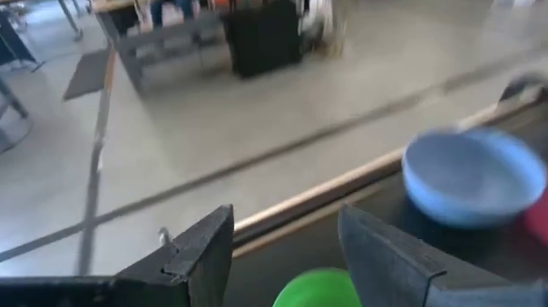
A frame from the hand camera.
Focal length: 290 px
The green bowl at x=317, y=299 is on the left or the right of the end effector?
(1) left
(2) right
(2) right

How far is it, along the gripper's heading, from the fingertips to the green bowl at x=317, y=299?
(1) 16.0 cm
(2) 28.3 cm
(1) 16.0 cm

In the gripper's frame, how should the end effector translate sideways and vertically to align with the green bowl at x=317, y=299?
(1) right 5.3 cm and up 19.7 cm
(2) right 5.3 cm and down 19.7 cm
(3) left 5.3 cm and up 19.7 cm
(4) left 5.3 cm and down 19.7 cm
(2) right 5.3 cm and down 19.7 cm

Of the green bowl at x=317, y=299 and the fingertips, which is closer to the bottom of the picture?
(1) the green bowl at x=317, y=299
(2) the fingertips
(1) the green bowl at x=317, y=299

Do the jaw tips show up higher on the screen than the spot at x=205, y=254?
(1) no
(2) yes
(2) yes

